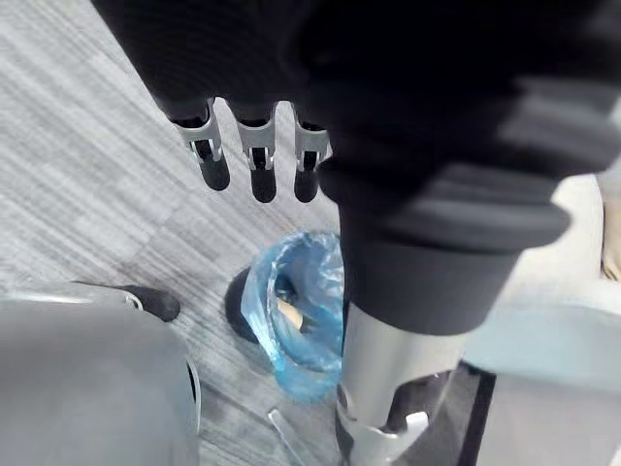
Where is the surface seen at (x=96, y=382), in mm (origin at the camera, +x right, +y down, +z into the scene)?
(-132, 84, 174)

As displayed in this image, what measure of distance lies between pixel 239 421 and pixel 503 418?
81.6cm

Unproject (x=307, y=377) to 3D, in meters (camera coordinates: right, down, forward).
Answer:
(-0.015, 0.187, 0.405)

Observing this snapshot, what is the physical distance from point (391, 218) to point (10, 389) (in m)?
0.19

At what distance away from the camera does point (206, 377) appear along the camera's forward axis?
21.92 inches

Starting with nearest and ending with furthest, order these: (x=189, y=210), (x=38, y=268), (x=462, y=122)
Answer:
(x=462, y=122) < (x=38, y=268) < (x=189, y=210)

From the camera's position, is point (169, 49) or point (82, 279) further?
point (82, 279)

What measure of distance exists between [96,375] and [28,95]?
55.5 centimetres

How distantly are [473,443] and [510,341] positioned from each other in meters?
0.54

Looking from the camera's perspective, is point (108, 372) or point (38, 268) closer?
point (108, 372)

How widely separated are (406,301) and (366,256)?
0.045 feet

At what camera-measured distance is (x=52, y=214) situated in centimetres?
47.3

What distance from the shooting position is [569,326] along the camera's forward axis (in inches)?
17.90

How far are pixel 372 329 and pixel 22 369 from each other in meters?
0.18

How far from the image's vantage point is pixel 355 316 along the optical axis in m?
0.08

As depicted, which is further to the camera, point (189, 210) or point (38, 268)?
point (189, 210)

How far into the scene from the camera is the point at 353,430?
3.99 inches

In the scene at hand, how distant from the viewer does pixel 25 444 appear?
12.3 cm

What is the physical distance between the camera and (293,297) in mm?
567

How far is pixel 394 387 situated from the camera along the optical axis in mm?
83

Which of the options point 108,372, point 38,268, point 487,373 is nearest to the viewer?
point 108,372

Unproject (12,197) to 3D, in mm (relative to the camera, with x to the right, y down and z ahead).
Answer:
(-474, -68, 449)

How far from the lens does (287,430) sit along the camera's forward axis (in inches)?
24.56
